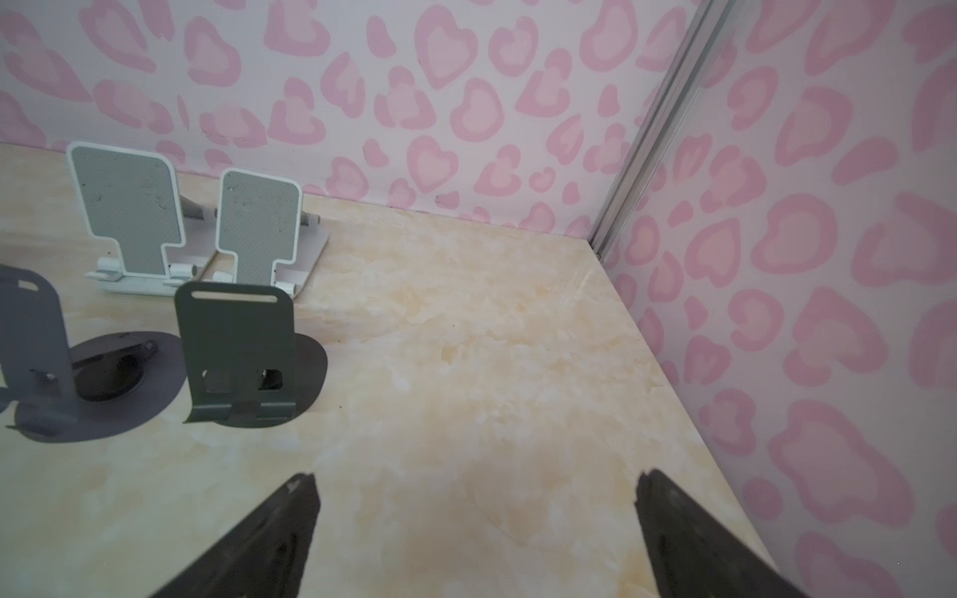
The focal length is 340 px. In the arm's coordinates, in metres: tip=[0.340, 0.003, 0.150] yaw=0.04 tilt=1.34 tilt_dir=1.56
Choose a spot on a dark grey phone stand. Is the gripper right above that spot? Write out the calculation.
Dark grey phone stand: pixel (257, 366)
Going straight down, the gripper lands: below the picture
Gap right in the picture: about -0.120 m
Gap up in the picture: about 0.101 m
Picture right, in the arm's axes = (cos(yaw), sin(yaw)) = (cos(0.04), sin(0.04)) = (0.999, 0.040)
Picture up, in the arm's axes = (-sin(yaw), cos(yaw)) = (-0.040, 0.999)
Move = gap right * picture right + gap up * picture up = -0.120 * (0.999, 0.040) + 0.101 * (-0.040, 0.999) = (-0.124, 0.096) m
Goal = tip + move = (0.340, 0.003) + (-0.124, 0.096) = (0.216, 0.099) m
Length of the move = sqrt((-0.124)^2 + 0.096^2) = 0.157 m
Lined up (within 0.02 m)? 0.157 >= 0.02, so no
